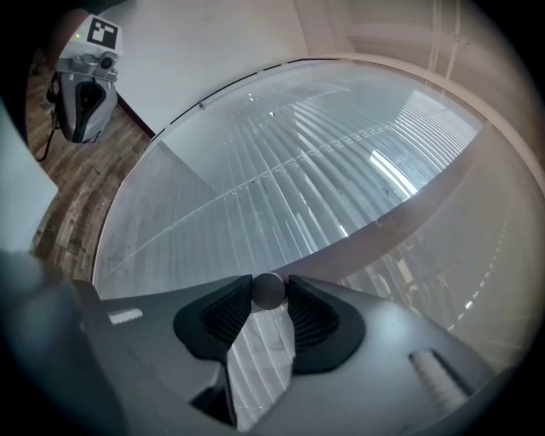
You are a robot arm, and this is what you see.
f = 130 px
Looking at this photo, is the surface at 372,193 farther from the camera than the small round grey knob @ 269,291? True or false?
True
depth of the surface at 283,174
19.3 cm
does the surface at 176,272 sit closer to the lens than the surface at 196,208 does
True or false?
True
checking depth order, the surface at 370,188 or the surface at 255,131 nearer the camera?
The surface at 370,188
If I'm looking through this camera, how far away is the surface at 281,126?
26.1 cm
